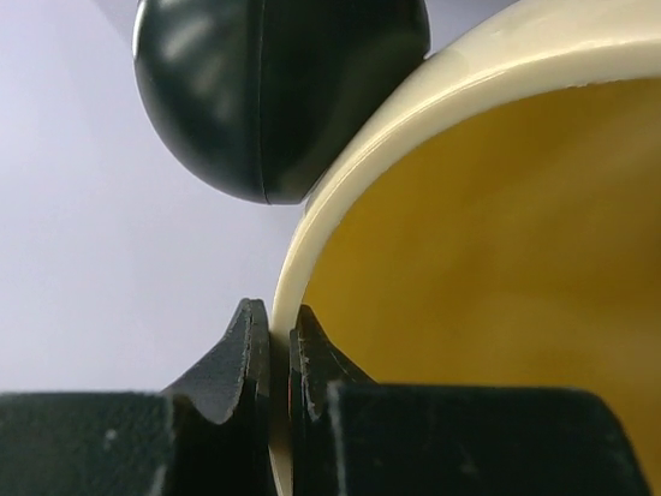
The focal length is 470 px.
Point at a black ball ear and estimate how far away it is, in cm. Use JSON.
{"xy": [266, 63], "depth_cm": 11.0}
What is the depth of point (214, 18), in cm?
11.0
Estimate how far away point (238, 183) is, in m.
0.130
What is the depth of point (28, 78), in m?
0.641
